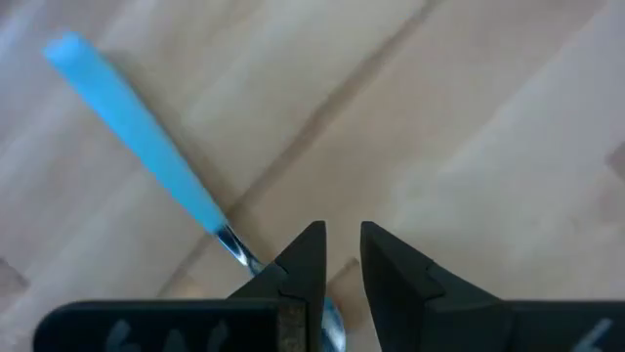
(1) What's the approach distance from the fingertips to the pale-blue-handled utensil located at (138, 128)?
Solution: Looks like 0.9 inches.
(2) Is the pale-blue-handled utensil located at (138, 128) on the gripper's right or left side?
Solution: For the pale-blue-handled utensil located at (138, 128), it's left.
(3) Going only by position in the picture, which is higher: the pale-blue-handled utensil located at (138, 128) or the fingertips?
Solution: In the picture, the pale-blue-handled utensil located at (138, 128) appears higher than the fingertips.
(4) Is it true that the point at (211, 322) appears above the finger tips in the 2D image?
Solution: No.
